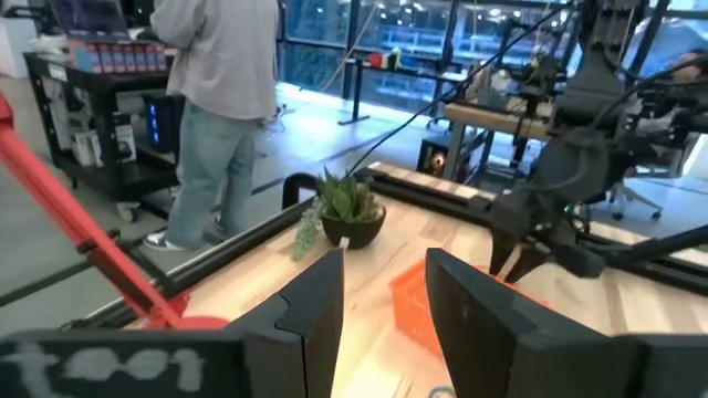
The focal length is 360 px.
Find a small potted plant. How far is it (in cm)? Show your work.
Location: (345, 210)
Edges: (305, 211), (374, 237)
Size in pixels = √((374 - 305)² + (237 - 211)²) = 74 px
True size ≈ 11.0 cm
Depth = focal length × true size / size in pixels = 360 × 11.0 / 74 = 53.5 cm
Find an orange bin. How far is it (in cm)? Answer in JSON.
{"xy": [412, 307], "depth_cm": 38.3}
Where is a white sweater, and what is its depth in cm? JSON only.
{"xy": [222, 31], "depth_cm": 130.4}
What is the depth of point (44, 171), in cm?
26.4
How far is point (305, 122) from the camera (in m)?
4.698
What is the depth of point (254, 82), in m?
1.453
